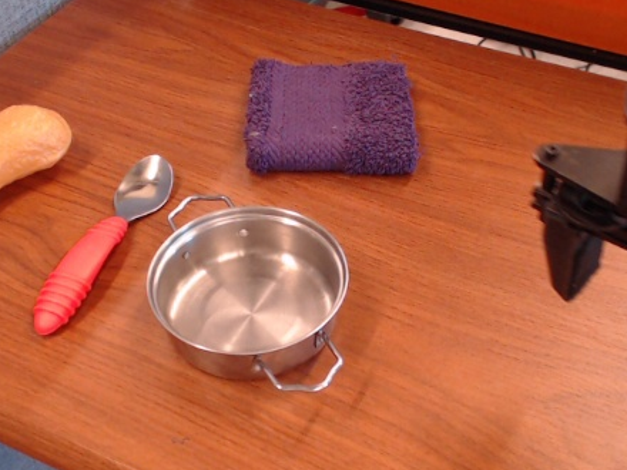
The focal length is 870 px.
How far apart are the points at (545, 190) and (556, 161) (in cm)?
1.8
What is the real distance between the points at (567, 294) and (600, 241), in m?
0.03
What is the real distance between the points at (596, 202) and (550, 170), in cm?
2.4
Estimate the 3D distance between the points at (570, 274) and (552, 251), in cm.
1.3
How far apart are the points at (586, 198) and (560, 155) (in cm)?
2.0
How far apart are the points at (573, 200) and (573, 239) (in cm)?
1.5
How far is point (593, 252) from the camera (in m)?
0.36
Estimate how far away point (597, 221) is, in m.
0.33
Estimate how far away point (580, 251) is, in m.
0.34
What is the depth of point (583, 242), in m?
0.34
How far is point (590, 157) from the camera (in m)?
0.33
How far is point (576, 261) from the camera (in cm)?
34.5
